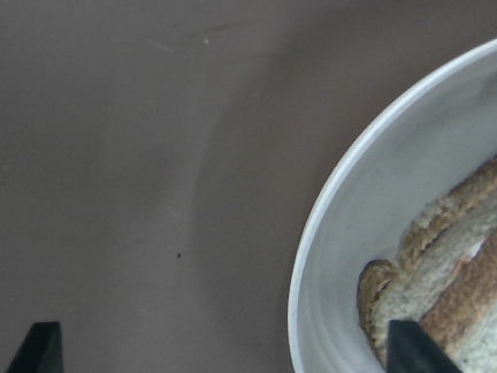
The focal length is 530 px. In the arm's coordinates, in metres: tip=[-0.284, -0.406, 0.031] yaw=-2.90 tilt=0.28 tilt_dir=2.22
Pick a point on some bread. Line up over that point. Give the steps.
Bread: pixel (465, 276)
Spot straight below the gripper: (198, 259)
Error right in the image ≈ 0.089 m
Error up in the image ≈ 0.002 m
Image right, in the arm's axes = (cos(yaw), sin(yaw)) = (cos(-2.90), sin(-2.90)) = (-0.971, -0.239)
Image up, in the arm's axes = (-sin(yaw), cos(yaw)) = (0.239, -0.971)
Move = error right * image right + error up * image up = 0.089 * (-0.971, -0.239) + 0.002 * (0.239, -0.971) = (-0.086, -0.023) m
Target = tip + move = (-0.284, -0.406) + (-0.086, -0.023) = (-0.370, -0.429) m
Distance to move = sqrt((-0.086)^2 + (-0.023)^2) = 0.089 m
Already lined up (within 0.02 m)? 0.089 >= 0.02, so no
